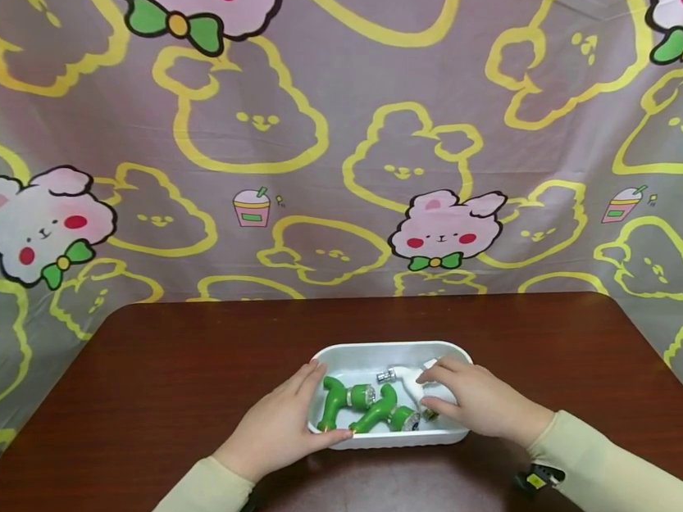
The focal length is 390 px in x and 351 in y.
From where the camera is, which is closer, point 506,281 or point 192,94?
point 192,94

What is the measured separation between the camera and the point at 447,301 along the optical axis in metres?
0.762

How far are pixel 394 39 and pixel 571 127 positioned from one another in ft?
0.931

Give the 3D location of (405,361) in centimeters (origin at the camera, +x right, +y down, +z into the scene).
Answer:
(10.5, 19.3, 62.3)

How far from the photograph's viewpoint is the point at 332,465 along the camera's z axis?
50.4cm

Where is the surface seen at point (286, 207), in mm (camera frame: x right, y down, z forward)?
(-86, -86, 638)

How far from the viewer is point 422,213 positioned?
24.02 inches

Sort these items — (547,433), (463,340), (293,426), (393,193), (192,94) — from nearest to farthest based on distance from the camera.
(547,433), (293,426), (192,94), (393,193), (463,340)

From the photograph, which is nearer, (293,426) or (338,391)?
(293,426)

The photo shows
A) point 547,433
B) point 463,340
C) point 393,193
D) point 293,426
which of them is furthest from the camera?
point 463,340

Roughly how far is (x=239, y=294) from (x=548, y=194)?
602mm

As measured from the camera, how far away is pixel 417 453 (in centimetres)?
50.5

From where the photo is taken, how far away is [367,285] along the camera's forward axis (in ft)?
2.482

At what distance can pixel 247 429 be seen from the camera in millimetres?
446

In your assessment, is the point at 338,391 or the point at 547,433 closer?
the point at 547,433

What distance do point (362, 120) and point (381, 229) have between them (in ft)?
0.659

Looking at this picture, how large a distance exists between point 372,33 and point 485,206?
0.313 meters

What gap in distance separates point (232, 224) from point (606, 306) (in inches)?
29.48

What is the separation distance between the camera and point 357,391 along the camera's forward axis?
0.555m

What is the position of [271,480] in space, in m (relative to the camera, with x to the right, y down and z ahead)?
(-0.087, 0.315, 0.493)

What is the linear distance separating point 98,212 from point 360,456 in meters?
0.573

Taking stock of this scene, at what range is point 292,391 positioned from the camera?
489 mm

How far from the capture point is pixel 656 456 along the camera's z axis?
0.443 m
